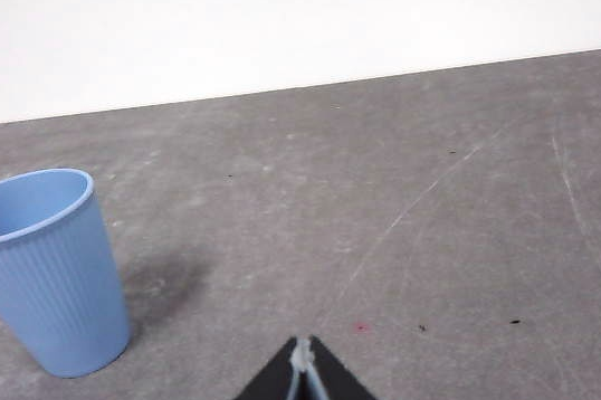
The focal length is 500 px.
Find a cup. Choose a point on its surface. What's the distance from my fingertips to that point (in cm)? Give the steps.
Where the fingertips would meet: at (303, 349), depth ≈ 13.4 cm
Cup: at (28, 239), depth ≈ 24.4 cm
Forward = object depth - fingertip depth = 24.4 - 13.4 = 11.0 cm
Right of the fingertips ≈ -13.3 cm
Down from the fingertips ≈ -3.2 cm
Straight-line distance = √(forward² + right² + down²) = √(11.0² + (-13.3)² + (-3.2)²) = 17.6 cm
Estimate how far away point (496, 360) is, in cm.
26.9
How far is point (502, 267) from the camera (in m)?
0.330
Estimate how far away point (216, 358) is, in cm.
30.1
